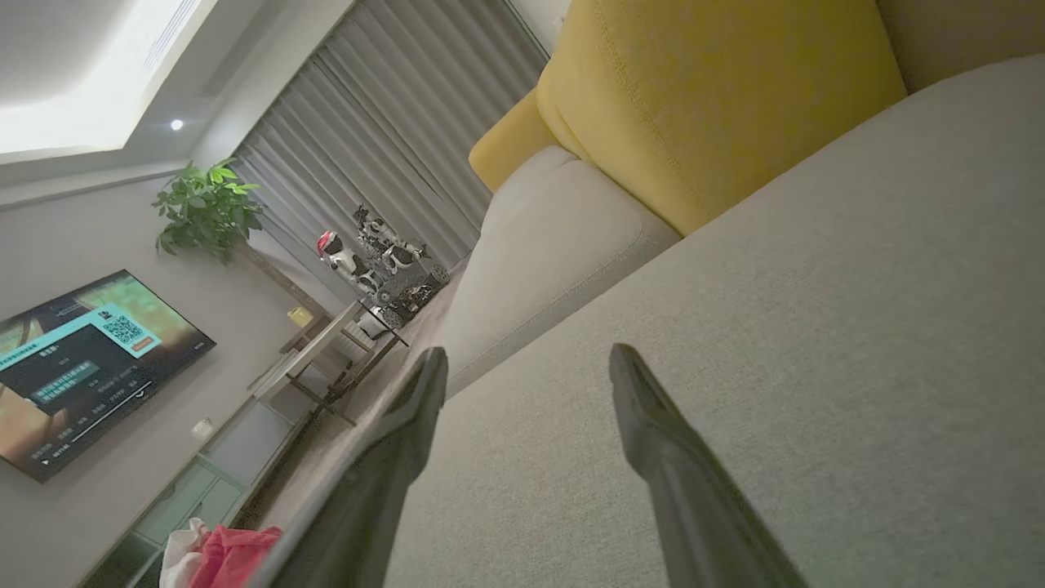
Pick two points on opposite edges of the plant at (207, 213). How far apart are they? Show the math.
Physical size ≈ 64.8 cm
Edges: (204, 171), (211, 255)
Size in the image = sqrt((211 - 204)^2 + (255 - 171)^2) = 84 px
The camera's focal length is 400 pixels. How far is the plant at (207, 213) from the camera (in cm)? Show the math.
Distance from the camera = focal length * physical size / size in the image = 400 * 64.8 / 84 = 308.6 cm
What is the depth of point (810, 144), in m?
0.50
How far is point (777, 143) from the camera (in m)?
0.50
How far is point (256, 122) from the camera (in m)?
3.55
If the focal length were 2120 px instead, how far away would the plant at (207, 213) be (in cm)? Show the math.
Distance from the camera = focal length * physical size / size in the image = 2120 * 64.8 / 84 = 1635.4 cm
